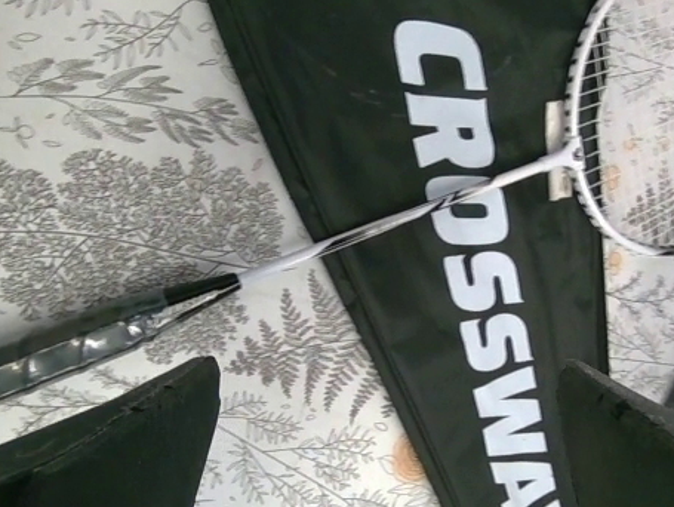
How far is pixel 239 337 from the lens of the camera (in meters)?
0.311

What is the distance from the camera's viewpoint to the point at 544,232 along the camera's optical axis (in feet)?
1.187

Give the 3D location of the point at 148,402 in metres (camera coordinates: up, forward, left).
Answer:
(-0.029, 0.113, 0.036)

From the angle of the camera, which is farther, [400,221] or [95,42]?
[400,221]

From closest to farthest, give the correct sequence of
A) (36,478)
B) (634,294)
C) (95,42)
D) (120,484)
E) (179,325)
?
1. (36,478)
2. (120,484)
3. (95,42)
4. (179,325)
5. (634,294)

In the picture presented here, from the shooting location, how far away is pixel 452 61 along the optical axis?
0.326 m

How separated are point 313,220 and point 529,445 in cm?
22.0

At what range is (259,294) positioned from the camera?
31.3cm

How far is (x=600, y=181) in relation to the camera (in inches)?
14.60

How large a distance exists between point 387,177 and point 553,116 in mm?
116

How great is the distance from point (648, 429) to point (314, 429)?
0.258 metres

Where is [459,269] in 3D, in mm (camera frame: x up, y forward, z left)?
(-9, 344, -74)

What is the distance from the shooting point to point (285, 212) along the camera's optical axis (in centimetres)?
31.2

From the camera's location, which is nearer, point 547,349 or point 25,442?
point 25,442

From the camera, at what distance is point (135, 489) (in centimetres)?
10.4

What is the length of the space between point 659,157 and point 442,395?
0.764 ft

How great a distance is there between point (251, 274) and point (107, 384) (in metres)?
0.089

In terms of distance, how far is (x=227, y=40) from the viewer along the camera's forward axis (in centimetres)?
28.6

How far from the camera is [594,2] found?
34.6 centimetres

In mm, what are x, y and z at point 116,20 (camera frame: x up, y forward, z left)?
(105, 278, 99)

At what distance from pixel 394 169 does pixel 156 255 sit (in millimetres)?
133

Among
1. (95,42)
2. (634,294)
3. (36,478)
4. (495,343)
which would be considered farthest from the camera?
(634,294)

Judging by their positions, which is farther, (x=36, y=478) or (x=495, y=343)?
(x=495, y=343)
